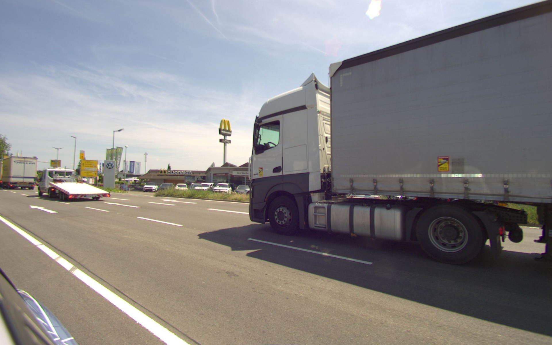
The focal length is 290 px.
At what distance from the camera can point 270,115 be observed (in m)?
7.86

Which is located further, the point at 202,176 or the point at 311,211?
the point at 202,176

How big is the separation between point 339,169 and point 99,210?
11828 mm

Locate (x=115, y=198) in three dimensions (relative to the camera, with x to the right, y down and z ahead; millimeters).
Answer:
(-12016, 2013, 22097)

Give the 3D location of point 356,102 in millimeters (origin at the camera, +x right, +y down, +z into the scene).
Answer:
(1780, -1405, 6000)

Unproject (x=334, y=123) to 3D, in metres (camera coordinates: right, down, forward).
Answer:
(1.38, -1.04, 6.36)

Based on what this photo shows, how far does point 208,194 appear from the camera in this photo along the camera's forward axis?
20.4 meters

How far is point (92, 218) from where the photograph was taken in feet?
33.2

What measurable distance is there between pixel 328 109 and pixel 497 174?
3.33 m

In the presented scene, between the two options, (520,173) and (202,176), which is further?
(202,176)

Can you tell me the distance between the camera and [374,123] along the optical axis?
823 cm

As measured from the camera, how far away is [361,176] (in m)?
6.83

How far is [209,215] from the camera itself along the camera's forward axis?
11.4 metres

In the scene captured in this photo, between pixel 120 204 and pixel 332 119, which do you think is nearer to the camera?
pixel 332 119

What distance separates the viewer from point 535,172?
412 cm

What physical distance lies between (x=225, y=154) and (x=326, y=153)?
50616mm

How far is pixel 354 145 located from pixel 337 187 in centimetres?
94

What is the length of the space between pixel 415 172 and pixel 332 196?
1.91m

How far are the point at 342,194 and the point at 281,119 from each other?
2.42 metres

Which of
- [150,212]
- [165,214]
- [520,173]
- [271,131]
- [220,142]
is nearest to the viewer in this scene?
[520,173]

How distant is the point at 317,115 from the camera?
6.67 meters

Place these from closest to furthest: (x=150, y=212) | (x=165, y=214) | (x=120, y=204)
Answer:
1. (x=165, y=214)
2. (x=150, y=212)
3. (x=120, y=204)

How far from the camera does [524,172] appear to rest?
13.8ft
